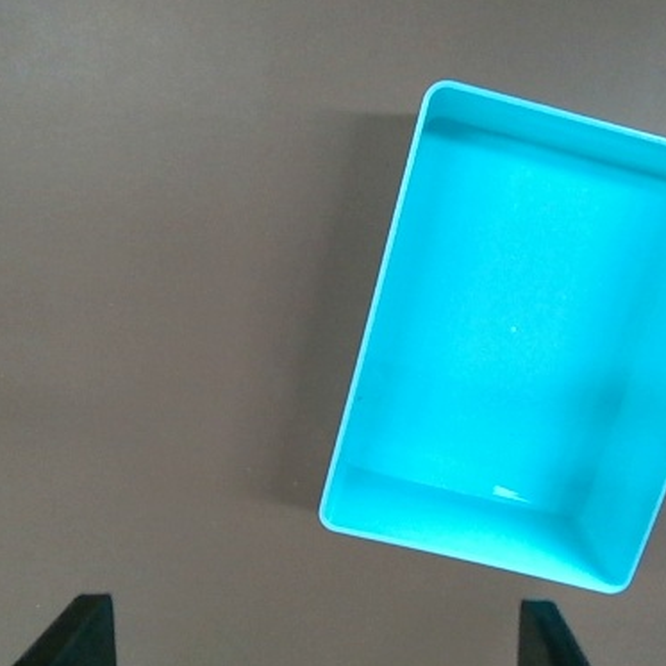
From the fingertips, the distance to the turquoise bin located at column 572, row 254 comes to 17.7 in.
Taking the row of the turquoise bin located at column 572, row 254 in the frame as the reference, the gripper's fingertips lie below it.
